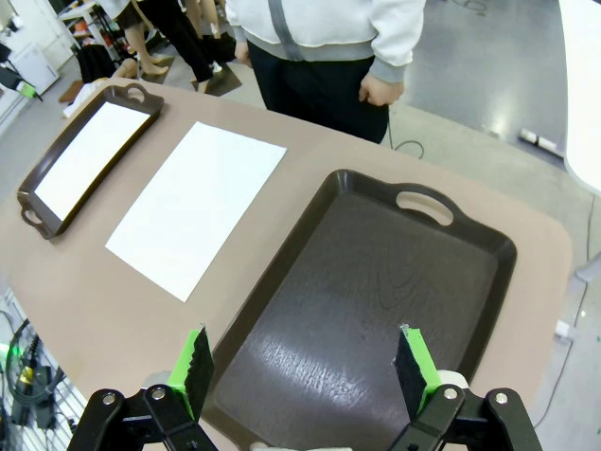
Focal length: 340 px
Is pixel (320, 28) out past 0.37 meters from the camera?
Yes.

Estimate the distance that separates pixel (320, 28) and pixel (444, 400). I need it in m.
Somewhere around 0.631 meters.

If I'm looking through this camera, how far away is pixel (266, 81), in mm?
That's 789 millimeters.

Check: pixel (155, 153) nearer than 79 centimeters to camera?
Yes.

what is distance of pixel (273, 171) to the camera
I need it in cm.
54.4 centimeters.

